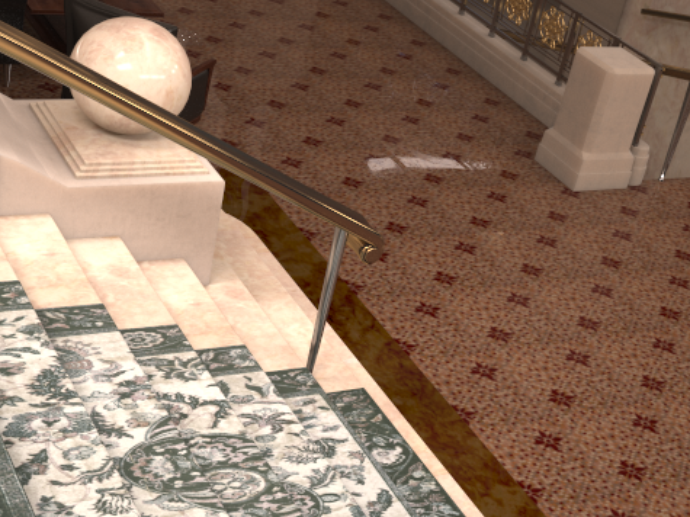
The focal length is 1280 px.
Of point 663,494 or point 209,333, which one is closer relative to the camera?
point 209,333

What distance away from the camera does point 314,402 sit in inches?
197

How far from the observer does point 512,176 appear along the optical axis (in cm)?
806

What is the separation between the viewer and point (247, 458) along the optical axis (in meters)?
4.17

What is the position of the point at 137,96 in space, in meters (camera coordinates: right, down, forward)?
(-0.70, -0.55, 4.38)

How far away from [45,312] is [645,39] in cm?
1080

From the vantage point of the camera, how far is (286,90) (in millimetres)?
8553

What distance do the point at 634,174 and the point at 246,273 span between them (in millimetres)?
3281

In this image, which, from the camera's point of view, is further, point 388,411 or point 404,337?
point 404,337

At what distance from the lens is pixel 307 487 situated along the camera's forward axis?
169 inches

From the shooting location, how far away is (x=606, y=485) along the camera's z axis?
540 cm

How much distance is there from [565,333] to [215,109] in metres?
2.82

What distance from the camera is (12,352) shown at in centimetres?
401

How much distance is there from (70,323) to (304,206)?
0.97 meters

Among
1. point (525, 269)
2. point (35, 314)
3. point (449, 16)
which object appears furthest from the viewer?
point (449, 16)

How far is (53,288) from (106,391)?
0.63 m

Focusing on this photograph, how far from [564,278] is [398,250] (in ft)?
3.06

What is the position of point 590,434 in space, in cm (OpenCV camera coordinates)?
(111, 80, 571)

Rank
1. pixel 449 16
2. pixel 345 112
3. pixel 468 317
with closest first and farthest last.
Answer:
pixel 468 317
pixel 345 112
pixel 449 16

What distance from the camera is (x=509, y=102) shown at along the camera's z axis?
9.19 meters

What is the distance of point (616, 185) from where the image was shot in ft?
26.9

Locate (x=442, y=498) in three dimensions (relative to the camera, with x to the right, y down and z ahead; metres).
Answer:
(0.37, 0.92, 4.86)

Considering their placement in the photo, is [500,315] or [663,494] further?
[500,315]
